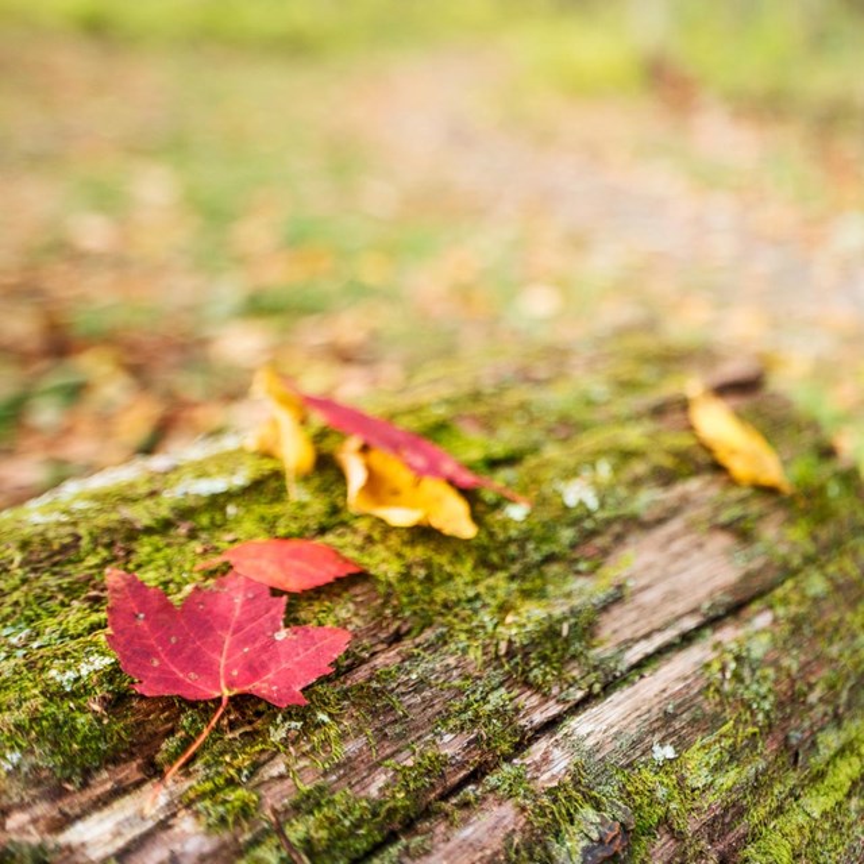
Work out how far the yellow leaf seen at 401,492 is from the maple leaf stem seen at 192,747.
(A) 2.3 inches (B) 4.2 inches (C) 1.2 inches
-> (B)
Is the yellow leaf seen at 401,492 nearer the camera than the maple leaf stem, or is it the reverse?
(A) the maple leaf stem (B) the yellow leaf
-> (A)
